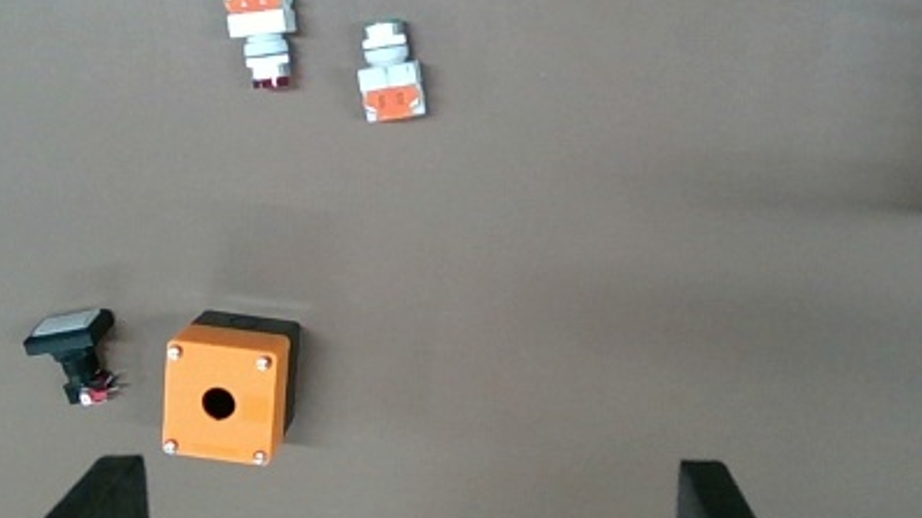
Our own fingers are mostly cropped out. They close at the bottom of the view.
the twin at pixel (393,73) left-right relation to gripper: left
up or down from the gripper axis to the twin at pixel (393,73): up
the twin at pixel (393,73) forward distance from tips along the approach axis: 42 centimeters
